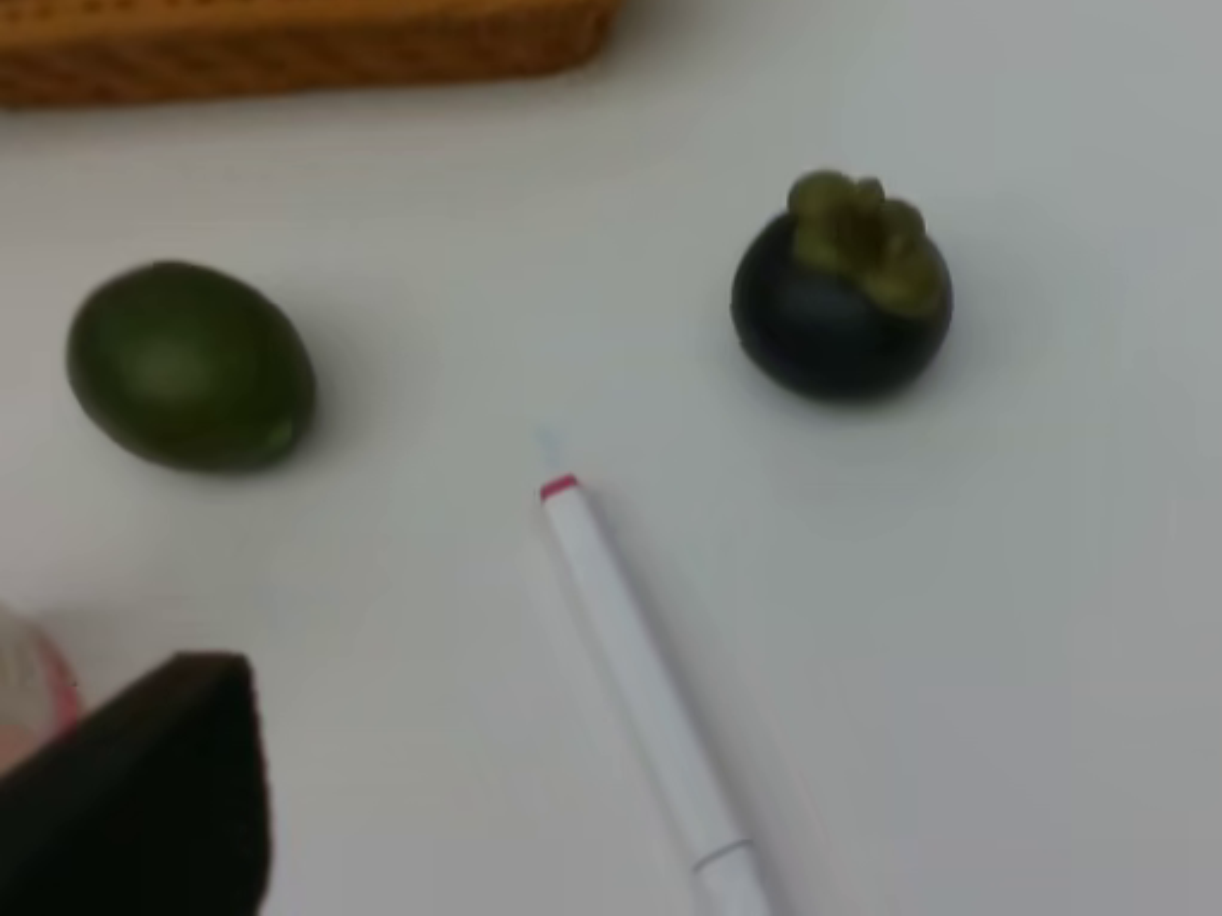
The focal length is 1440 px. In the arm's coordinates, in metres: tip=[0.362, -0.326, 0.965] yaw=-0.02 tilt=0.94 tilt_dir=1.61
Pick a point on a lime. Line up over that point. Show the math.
Lime: at (187, 367)
Going straight down, the gripper lands: below the image
Error right in the image ≈ -0.171 m
Error up in the image ≈ 0.159 m
Image right, in the arm's axes = (cos(yaw), sin(yaw)) = (cos(-0.02), sin(-0.02)) = (1.000, -0.020)
Image up, in the arm's axes = (-sin(yaw), cos(yaw)) = (0.020, 1.000)
Move = error right · image right + error up · image up = -0.171 · (1.000, -0.020) + 0.159 · (0.020, 1.000) = (-0.168, 0.162) m
Goal = tip + move = (0.362, -0.326) + (-0.168, 0.162) = (0.194, -0.164) m
Distance to move = √((-0.168)² + 0.162²) = 0.233 m
Lined up before moving (within 0.02 m)? 0.233 ≥ 0.02, so no
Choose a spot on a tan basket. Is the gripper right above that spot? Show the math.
Tan basket: at (247, 5)
Going straight down, the gripper lands: below the image
Error right in the image ≈ -0.176 m
Error up in the image ≈ 0.283 m
Image right, in the arm's axes = (cos(yaw), sin(yaw)) = (cos(-0.02), sin(-0.02)) = (1.000, -0.020)
Image up, in the arm's axes = (-sin(yaw), cos(yaw)) = (0.020, 1.000)
Move = error right · image right + error up · image up = -0.176 · (1.000, -0.020) + 0.283 · (0.020, 1.000) = (-0.170, 0.287) m
Goal = tip + move = (0.362, -0.326) + (-0.170, 0.287) = (0.192, -0.039) m
Distance to move = √((-0.170)² + 0.287²) = 0.334 m
Lined up (within 0.02 m)? 0.334 ≥ 0.02, so no
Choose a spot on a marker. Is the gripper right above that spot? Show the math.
Marker: at (721, 855)
Going straight down, the gripper lands: below the image
Error right in the image ≈ -0.031 m
Error up in the image ≈ 0.037 m
Image right, in the arm's axes = (cos(yaw), sin(yaw)) = (cos(-0.02), sin(-0.02)) = (1.000, -0.020)
Image up, in the arm's axes = (-sin(yaw), cos(yaw)) = (0.020, 1.000)
Move = error right · image right + error up · image up = -0.031 · (1.000, -0.020) + 0.037 · (0.020, 1.000) = (-0.030, 0.038) m
Goal = tip + move = (0.362, -0.326) + (-0.030, 0.038) = (0.332, -0.288) m
Distance to move = √((-0.030)² + 0.038²) = 0.048 m
Lined up (within 0.02 m)? 0.048 ≥ 0.02, so no
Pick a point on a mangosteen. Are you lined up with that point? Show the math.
Mangosteen: at (842, 283)
Going straight down, the gripper lands: below the image
Error right in the image ≈ 0.002 m
Error up in the image ≈ 0.175 m
Image right, in the arm's axes = (cos(yaw), sin(yaw)) = (cos(-0.02), sin(-0.02)) = (1.000, -0.020)
Image up, in the arm's axes = (-sin(yaw), cos(yaw)) = (0.020, 1.000)
Move = error right · image right + error up · image up = 0.002 · (1.000, -0.020) + 0.175 · (0.020, 1.000) = (0.005, 0.175) m
Goal = tip + move = (0.362, -0.326) + (0.005, 0.175) = (0.367, -0.151) m
Distance to move = √(0.005² + 0.175²) = 0.175 m
Lined up (within 0.02 m)? 0.175 ≥ 0.02, so no
